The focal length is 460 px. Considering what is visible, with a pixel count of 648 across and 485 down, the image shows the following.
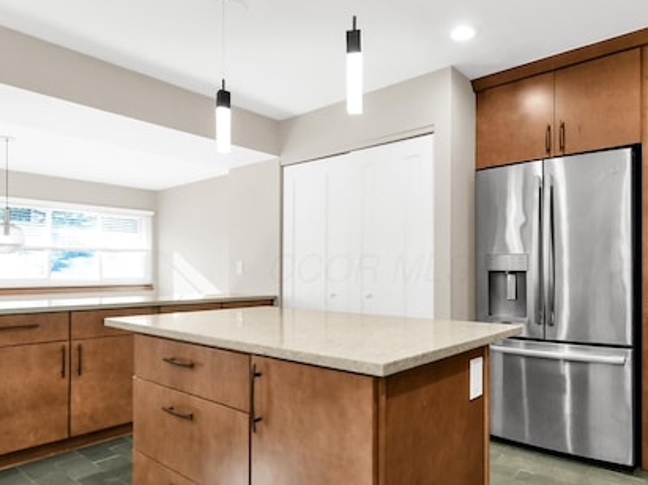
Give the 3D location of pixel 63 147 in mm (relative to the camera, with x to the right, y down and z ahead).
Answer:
(-2754, -1005, 5296)

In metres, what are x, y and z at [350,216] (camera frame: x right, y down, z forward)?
(0.23, -0.20, 3.71)

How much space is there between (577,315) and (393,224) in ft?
4.60

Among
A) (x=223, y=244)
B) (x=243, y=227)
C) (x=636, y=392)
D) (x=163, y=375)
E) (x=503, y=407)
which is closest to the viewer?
(x=163, y=375)

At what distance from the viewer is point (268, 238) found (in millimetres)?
4434

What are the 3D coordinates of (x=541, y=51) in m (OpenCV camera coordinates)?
(1.37, -1.20, 2.82)

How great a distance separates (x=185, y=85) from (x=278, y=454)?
306 centimetres

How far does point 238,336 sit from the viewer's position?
147 cm

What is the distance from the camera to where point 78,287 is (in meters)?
7.14

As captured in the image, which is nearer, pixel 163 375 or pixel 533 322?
pixel 163 375

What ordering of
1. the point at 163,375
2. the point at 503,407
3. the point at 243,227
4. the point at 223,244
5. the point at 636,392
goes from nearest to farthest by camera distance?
the point at 163,375
the point at 636,392
the point at 503,407
the point at 243,227
the point at 223,244

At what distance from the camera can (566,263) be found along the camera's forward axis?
2661 millimetres

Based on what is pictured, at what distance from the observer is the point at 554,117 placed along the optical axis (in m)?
2.86

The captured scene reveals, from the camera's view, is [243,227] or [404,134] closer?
[404,134]

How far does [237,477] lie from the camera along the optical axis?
1.44m

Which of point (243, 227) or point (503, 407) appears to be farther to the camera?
point (243, 227)

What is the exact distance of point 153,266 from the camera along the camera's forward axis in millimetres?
7957

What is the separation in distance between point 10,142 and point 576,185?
5.42 m

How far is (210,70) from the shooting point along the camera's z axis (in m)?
3.34

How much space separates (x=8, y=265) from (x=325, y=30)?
592 cm

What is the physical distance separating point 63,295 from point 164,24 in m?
5.49

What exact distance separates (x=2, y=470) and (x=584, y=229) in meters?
3.66

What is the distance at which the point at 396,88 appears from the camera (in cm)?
341
